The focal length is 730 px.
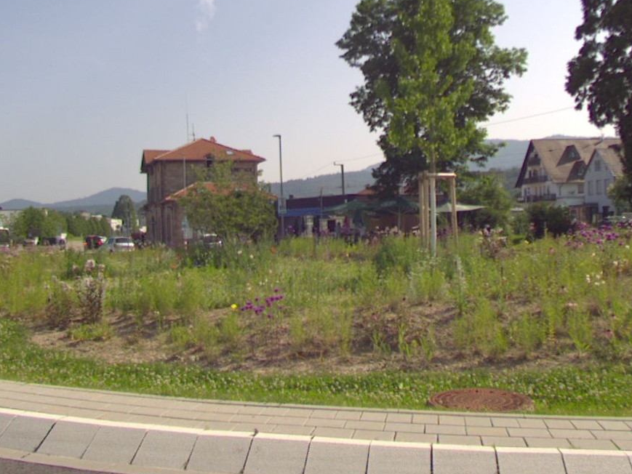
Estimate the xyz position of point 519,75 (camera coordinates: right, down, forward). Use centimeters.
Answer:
(1193, -923, 4221)

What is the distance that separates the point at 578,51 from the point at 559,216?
893 centimetres

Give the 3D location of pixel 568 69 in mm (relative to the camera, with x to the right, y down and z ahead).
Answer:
(14402, -9294, 41182)

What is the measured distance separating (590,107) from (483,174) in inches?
279

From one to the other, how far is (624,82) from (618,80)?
12.4 inches

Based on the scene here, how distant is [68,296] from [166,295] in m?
1.38

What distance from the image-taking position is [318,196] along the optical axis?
40.5m

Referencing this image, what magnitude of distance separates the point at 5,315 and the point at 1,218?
38.0m

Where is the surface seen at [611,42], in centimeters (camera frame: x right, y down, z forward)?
(1718, -1104, 4197)

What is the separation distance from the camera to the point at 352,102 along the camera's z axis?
47446 millimetres

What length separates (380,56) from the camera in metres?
41.0

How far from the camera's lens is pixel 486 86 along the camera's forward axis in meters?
41.6

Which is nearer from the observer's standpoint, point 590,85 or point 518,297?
point 518,297

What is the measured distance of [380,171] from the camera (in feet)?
129

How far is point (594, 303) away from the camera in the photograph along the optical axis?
8.21 meters

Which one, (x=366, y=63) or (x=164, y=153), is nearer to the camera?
(x=366, y=63)

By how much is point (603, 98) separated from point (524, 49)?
6.02 m

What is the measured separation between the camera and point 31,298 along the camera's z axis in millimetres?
12264

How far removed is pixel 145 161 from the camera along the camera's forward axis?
73.3 metres

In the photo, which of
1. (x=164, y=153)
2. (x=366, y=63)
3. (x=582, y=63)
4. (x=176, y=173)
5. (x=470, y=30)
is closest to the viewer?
(x=470, y=30)

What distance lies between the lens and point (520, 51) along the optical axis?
137 feet

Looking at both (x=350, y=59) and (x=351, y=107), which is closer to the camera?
(x=350, y=59)

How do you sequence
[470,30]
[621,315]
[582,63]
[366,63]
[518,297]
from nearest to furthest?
[621,315] → [518,297] → [470,30] → [582,63] → [366,63]
